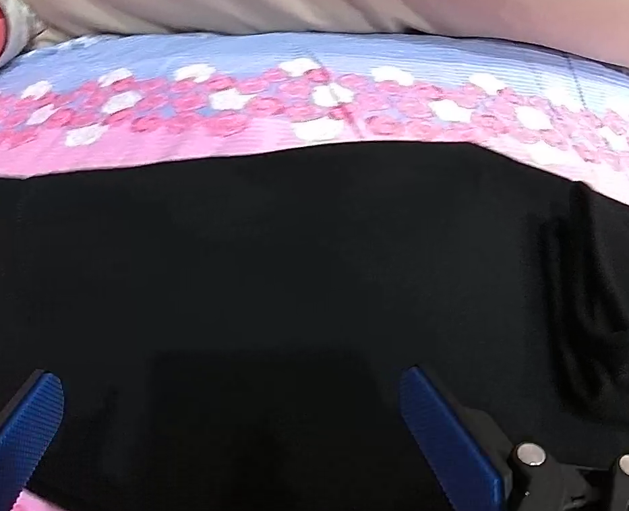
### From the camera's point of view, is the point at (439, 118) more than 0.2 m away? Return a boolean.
true

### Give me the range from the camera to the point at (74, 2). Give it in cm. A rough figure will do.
39 cm

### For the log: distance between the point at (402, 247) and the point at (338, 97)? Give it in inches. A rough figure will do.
7 in

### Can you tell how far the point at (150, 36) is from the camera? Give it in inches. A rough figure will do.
17 in

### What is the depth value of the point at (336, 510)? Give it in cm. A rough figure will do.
14 cm

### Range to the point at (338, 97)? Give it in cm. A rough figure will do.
34 cm

